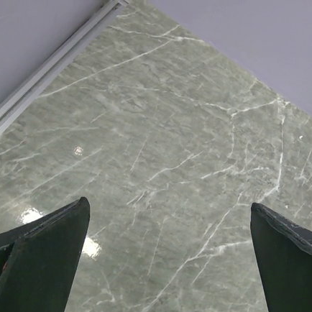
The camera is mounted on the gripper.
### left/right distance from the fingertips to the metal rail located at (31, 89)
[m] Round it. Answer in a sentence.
Laterally, the metal rail located at (31, 89) lies away from the gripper tips by 0.24 m left.

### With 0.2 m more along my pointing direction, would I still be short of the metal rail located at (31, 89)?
Yes.

